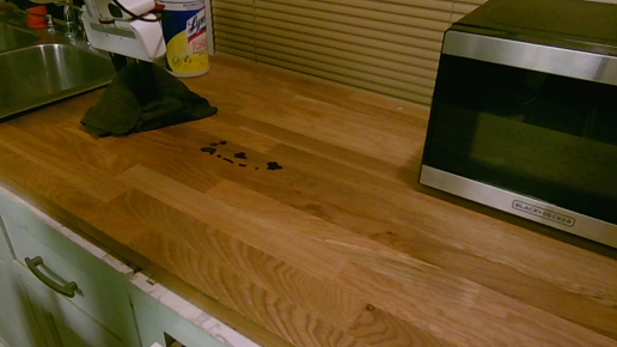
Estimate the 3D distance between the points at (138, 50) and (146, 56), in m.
0.02
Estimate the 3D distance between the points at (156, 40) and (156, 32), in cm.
1.2
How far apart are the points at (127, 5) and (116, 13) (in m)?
0.02
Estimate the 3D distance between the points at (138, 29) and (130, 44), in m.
0.06
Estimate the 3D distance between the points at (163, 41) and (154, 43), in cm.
1.8
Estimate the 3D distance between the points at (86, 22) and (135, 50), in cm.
14.2
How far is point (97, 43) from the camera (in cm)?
90.4
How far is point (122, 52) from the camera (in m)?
0.86
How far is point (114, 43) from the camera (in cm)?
86.4
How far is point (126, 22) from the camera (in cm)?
78.5
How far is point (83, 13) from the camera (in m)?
0.88
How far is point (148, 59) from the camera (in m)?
0.82
